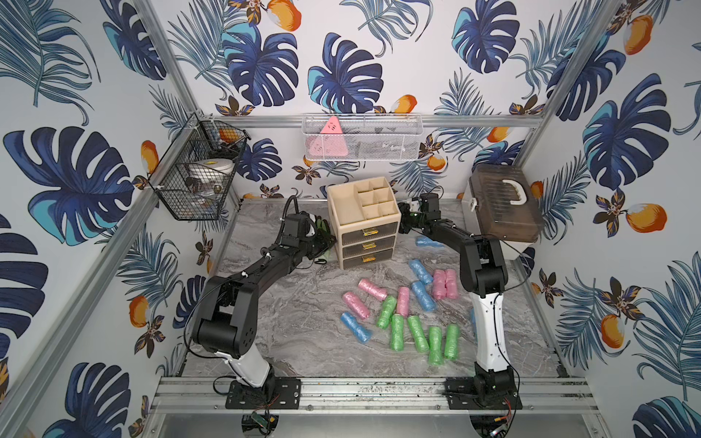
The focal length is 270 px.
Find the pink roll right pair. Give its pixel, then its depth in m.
(439, 289), 0.935 m
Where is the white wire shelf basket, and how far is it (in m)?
(327, 137), 0.933 m
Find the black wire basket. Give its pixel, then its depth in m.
(193, 179), 0.817 m
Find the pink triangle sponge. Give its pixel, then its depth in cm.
(332, 137), 93.5 cm
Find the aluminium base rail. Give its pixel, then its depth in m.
(427, 393), 0.767 m
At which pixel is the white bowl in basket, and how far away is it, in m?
(226, 166), 0.840 m
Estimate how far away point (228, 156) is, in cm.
92.6
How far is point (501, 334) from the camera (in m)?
0.657
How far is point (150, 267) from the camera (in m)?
0.747
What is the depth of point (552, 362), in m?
0.820
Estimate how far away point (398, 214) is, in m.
0.854
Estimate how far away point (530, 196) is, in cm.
96.4
